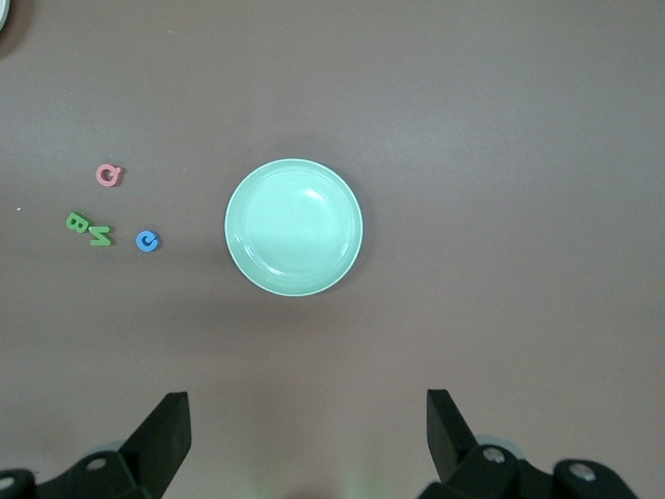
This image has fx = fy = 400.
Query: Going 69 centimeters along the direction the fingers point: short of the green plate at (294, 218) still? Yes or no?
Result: no
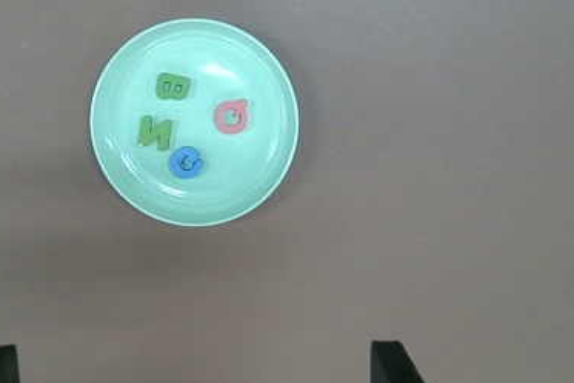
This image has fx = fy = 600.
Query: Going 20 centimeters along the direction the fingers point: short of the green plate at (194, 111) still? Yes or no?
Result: yes
